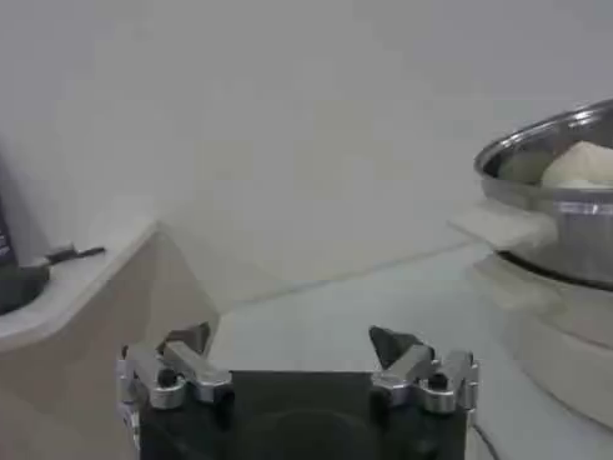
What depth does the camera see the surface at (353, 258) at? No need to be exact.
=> 29 in.
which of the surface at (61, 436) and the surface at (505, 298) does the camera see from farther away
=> The surface at (61, 436).
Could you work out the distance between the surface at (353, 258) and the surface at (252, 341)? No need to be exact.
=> 9 in.
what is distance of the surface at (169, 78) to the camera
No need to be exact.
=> 26 in.
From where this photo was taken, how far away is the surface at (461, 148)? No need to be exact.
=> 27 in.
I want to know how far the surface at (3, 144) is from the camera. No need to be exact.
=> 27 in.
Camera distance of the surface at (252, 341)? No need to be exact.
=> 25 in.
